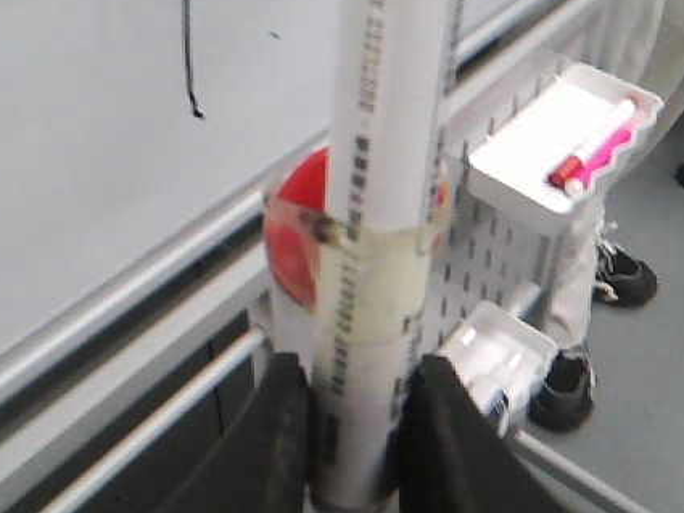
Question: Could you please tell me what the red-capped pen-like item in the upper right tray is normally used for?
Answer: Writing or drawing.

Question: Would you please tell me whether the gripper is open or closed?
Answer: The gripper appears partly closed, with its fingers around a white cylindrical object.

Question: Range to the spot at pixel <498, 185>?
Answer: 60.4 cm

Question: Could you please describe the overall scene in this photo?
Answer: A white cylindrical object with dark printed text fills the center of the view, with dark gripper fingers on either side of it. Behind it are a broad white surface with metal rails, a red rounded object, and a slotted white panel with small white trays. A person's dark shoes and light trousers are visible on the grey floor at the right.

